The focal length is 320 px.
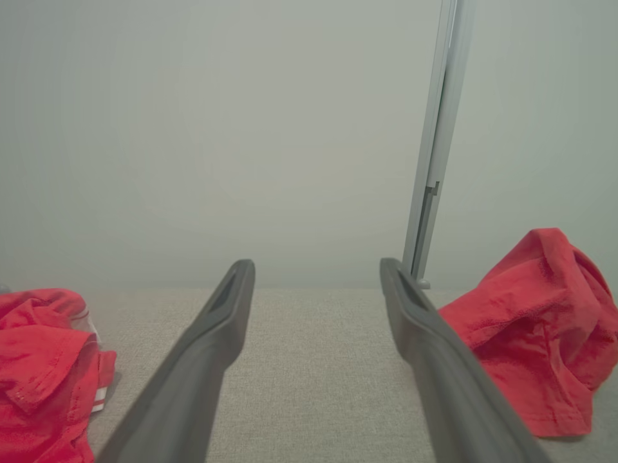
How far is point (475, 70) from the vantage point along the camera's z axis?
0.66 metres

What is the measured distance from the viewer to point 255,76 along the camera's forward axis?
0.63 m

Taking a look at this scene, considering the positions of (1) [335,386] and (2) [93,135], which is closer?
(1) [335,386]

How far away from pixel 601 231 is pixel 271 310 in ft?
3.02

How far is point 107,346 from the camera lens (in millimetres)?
350

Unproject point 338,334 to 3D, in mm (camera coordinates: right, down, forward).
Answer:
(35, 122, 378)

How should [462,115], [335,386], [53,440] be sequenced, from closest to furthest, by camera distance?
[53,440]
[335,386]
[462,115]

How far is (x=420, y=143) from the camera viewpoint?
0.71m

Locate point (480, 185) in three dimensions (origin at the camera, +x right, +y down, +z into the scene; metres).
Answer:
(0.415, -0.111, 0.748)

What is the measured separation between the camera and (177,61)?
601mm

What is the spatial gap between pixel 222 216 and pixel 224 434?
50.8 cm

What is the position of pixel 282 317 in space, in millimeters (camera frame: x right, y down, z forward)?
(-33, 112, 417)

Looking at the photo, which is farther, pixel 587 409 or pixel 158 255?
pixel 158 255

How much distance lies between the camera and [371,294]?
500 mm

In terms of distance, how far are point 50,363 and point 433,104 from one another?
0.75 m

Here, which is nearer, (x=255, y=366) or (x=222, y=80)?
(x=255, y=366)

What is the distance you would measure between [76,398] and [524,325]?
0.38 meters

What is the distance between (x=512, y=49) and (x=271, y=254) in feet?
2.28

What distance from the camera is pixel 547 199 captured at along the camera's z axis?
765mm

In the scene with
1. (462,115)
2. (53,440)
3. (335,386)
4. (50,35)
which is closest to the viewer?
(53,440)

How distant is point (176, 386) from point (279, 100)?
0.65m

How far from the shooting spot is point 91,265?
27.78 inches

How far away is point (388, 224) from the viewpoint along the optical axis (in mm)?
757
